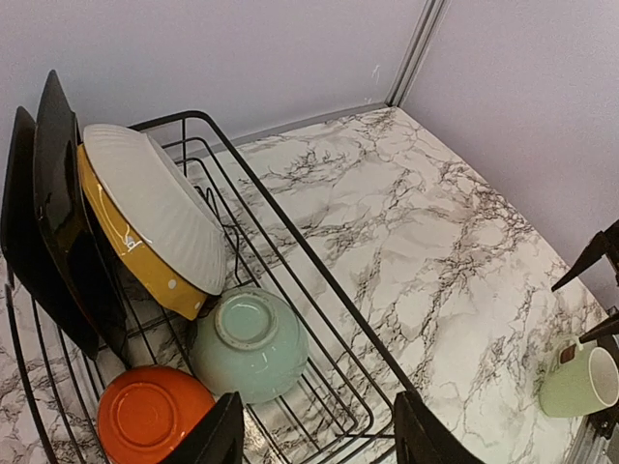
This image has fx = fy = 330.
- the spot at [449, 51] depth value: 60.2 cm
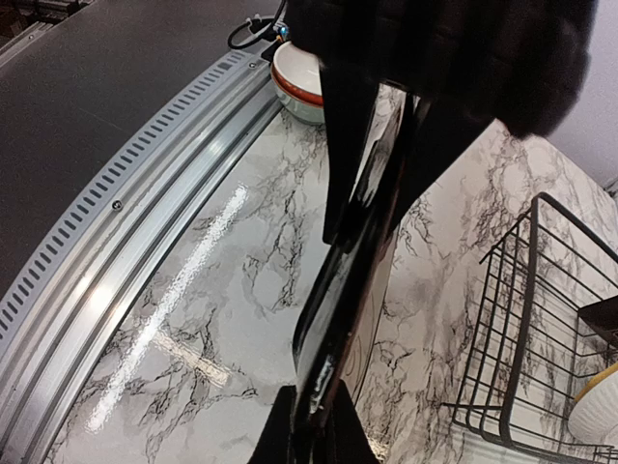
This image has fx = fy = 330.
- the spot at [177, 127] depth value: 36.7 cm
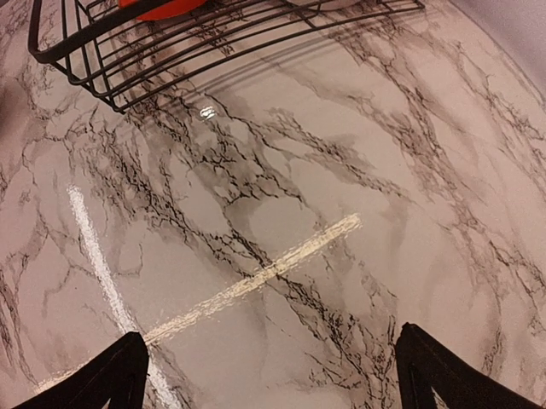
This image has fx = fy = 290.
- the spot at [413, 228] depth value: 19.7 cm
